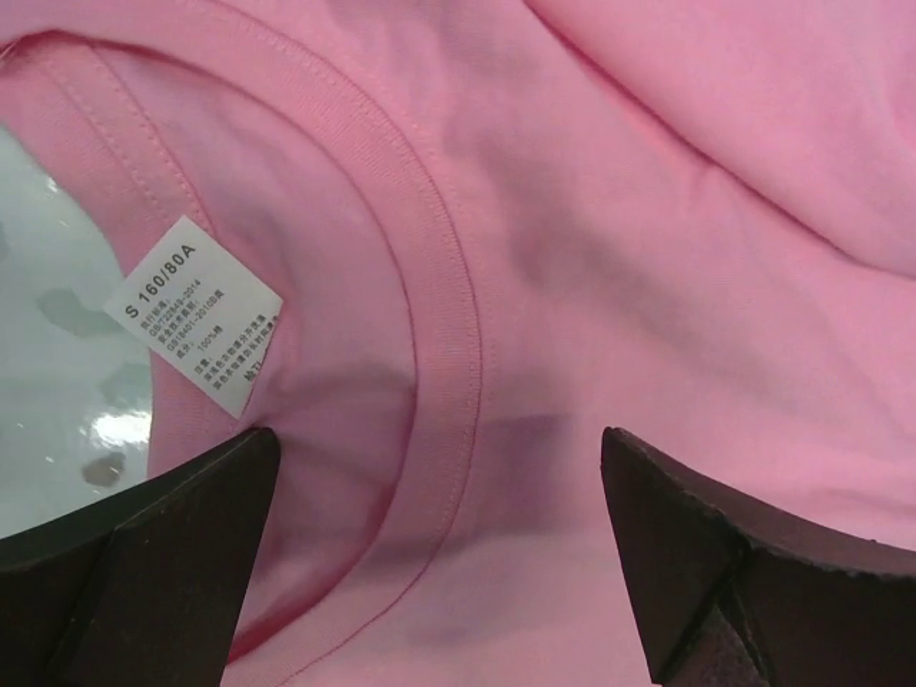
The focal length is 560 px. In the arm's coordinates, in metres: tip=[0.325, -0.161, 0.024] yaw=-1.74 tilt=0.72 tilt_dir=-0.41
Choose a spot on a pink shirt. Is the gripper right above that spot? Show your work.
Pink shirt: at (538, 225)
Going straight down, the gripper lands at: (432, 432)
Gap right in the picture ≈ 0.030 m
Gap up in the picture ≈ 0.057 m
Picture right, in the arm's axes = (cos(yaw), sin(yaw)) = (cos(-1.74), sin(-1.74)) = (-0.168, -0.986)
Picture up, in the arm's axes = (-sin(yaw), cos(yaw)) = (0.986, -0.168)
Move = gap right * picture right + gap up * picture up = 0.030 * (-0.168, -0.986) + 0.057 * (0.986, -0.168) = (0.051, -0.039) m
Target = tip + move = (0.325, -0.161) + (0.051, -0.039) = (0.376, -0.200) m
Distance to move = sqrt(0.051^2 + (-0.039)^2) = 0.064 m
Lined up (within 0.02 m)? 0.064 >= 0.02, so no
